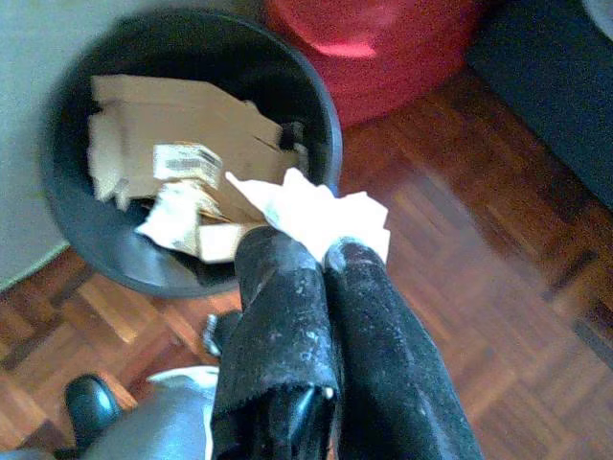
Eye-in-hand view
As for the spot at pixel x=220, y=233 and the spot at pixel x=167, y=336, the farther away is the spot at pixel x=167, y=336.
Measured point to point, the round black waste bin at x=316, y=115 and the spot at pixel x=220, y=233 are 164 mm apart.
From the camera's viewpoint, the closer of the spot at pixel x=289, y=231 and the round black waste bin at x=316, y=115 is the spot at pixel x=289, y=231.
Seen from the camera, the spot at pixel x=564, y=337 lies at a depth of 657 mm.
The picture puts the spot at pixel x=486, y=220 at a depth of 663 mm.
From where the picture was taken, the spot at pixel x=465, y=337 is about 652 mm away.
